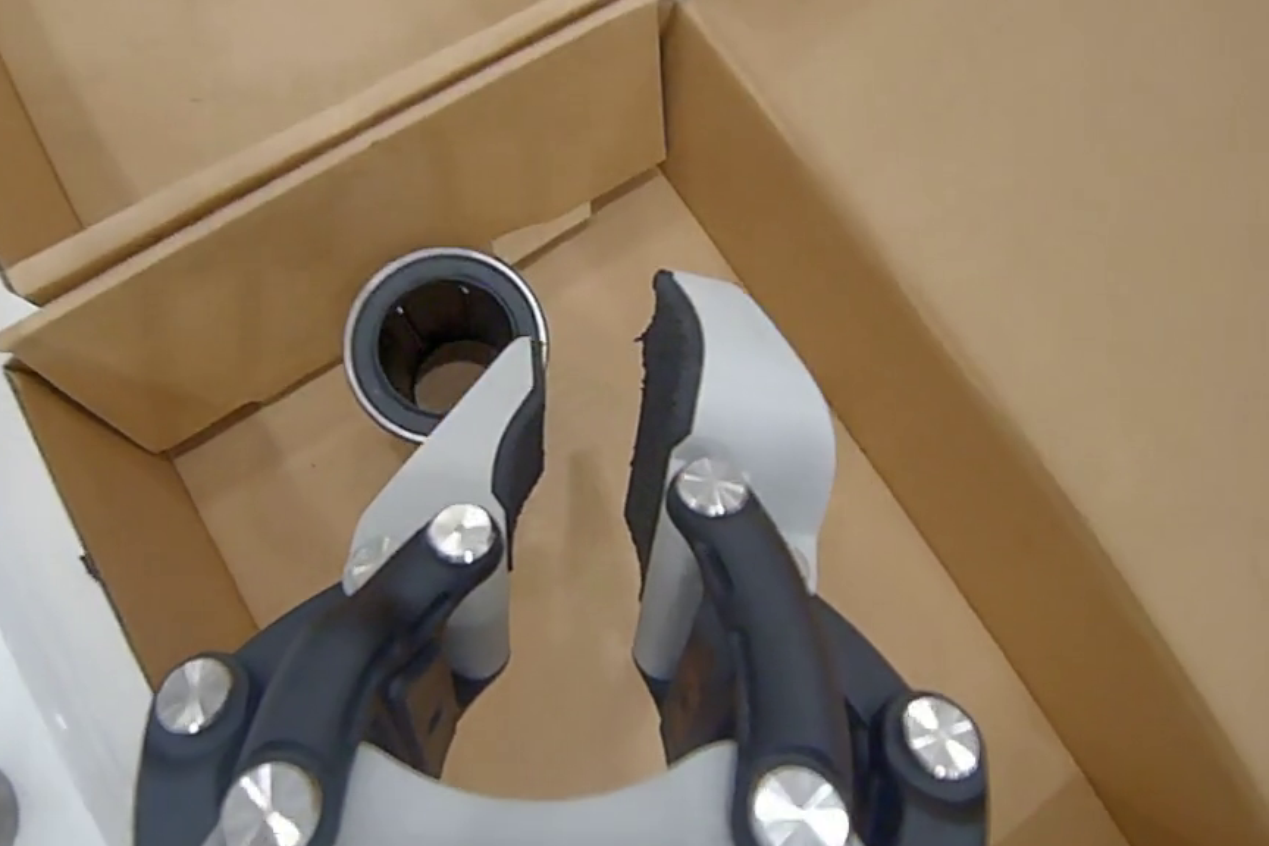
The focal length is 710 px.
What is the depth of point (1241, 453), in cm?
15.0
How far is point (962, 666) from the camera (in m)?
0.221
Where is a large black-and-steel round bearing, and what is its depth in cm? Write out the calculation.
Pixel: (436, 307)
Edge pixels: (352, 388), (519, 275)
Apparent size = √((519 - 352)² + (388 - 275)²) = 202 px
Actual size ≈ 4.9 cm
Distance = focal length × actual size / apparent size = 710 × 4.9 / 202 = 17.2 cm
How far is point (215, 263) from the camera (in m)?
0.186
